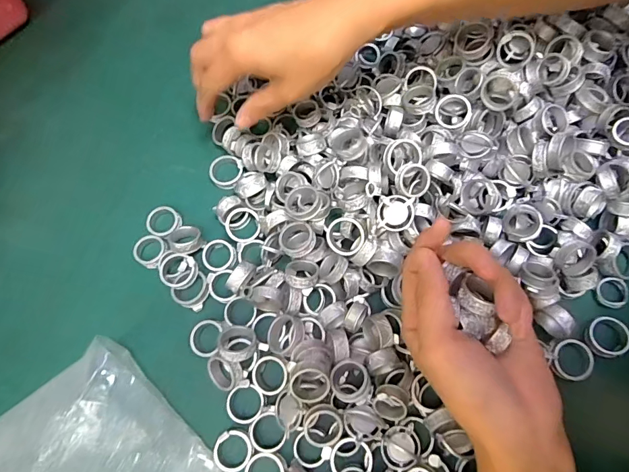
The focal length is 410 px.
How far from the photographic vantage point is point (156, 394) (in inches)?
11.02

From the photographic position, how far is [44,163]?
0.37m

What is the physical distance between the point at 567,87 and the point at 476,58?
0.07 meters

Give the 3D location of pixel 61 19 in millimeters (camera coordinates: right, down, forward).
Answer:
(-248, -214, 427)

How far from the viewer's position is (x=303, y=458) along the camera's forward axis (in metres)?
0.28

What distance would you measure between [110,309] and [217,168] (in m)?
0.14

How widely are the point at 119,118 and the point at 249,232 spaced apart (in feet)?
0.55

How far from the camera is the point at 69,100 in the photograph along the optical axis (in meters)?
0.39

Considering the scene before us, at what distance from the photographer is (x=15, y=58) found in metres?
0.42

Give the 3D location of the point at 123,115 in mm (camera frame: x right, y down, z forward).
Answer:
(-172, -109, 388)

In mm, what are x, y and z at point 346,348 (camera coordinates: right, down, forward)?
(23, 75, 274)

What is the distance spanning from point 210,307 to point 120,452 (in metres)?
0.11

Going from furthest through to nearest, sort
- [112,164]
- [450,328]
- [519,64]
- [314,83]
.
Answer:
1. [112,164]
2. [519,64]
3. [314,83]
4. [450,328]

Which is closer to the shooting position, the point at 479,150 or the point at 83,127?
the point at 479,150

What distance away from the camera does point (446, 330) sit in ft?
0.66

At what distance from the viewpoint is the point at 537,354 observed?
21.8cm

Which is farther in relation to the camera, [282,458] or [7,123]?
[7,123]

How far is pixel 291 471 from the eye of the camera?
10.42 inches

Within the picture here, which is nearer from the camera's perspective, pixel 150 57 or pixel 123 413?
pixel 123 413

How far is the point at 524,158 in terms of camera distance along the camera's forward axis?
288 mm

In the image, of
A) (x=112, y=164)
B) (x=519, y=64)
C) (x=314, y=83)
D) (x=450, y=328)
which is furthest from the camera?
(x=112, y=164)

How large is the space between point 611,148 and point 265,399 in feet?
1.04

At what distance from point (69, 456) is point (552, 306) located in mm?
323
